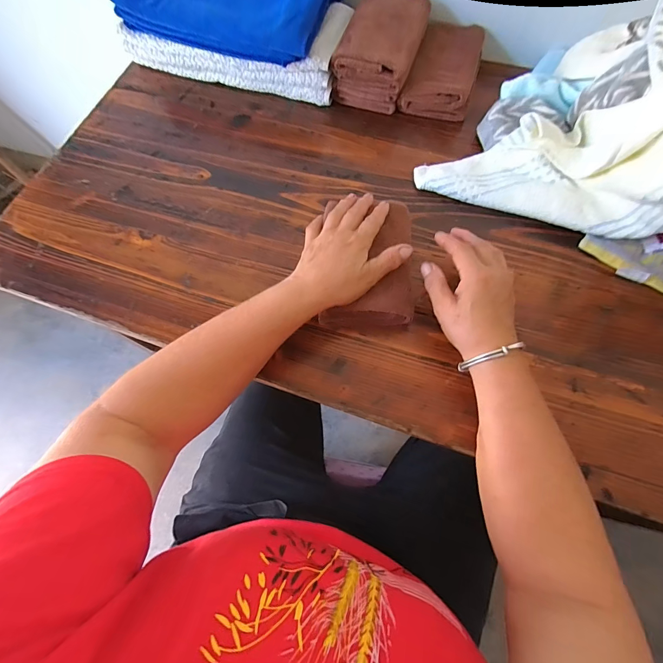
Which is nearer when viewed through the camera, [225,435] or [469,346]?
[469,346]

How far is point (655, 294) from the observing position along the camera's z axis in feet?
1.28

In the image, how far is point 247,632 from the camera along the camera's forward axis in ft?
0.65

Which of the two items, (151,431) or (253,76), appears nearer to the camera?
(151,431)

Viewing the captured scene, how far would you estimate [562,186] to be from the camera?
0.42 meters

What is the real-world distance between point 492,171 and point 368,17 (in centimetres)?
28.2

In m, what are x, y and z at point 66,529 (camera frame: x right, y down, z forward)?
(-0.149, 0.112, 0.195)

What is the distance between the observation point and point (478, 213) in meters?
0.45

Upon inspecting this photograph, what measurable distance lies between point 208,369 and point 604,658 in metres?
0.35

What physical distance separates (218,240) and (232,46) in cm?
27.3

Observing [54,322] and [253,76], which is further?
[54,322]

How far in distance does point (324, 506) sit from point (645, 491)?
0.41m

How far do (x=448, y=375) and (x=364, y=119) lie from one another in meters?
0.41

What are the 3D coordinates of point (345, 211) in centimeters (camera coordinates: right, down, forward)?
(1.7, -13.9, 40.2)

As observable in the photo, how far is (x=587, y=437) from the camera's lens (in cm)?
33.5

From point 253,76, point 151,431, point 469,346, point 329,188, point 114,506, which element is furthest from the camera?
point 253,76

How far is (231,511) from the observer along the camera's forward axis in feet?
1.51

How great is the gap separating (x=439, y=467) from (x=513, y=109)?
1.697 feet

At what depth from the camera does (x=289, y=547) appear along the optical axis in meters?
0.26

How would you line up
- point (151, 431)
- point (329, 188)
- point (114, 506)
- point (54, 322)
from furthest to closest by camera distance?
point (54, 322) → point (329, 188) → point (151, 431) → point (114, 506)

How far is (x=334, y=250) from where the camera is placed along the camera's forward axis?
35.7cm

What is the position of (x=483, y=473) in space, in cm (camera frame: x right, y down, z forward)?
(14.1, 13.2, 31.3)

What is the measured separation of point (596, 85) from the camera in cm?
39.1
